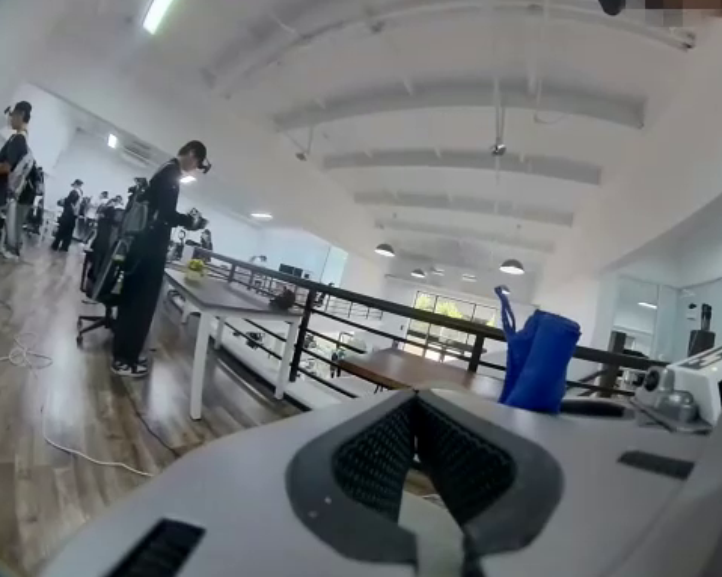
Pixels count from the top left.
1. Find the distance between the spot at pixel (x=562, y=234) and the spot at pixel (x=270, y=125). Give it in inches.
I get 266.3 inches.
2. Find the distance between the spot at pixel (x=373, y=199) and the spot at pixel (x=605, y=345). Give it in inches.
I get 235.1 inches.
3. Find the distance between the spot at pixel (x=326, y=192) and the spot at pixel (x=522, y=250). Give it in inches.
I get 212.6 inches.
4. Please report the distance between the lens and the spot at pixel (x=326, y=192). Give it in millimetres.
The spot at pixel (x=326, y=192) sits about 5614 millimetres away.
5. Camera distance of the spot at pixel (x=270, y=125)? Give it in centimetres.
It's 388.8 centimetres away.
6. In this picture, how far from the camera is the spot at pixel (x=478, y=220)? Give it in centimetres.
That's 496.9 centimetres.
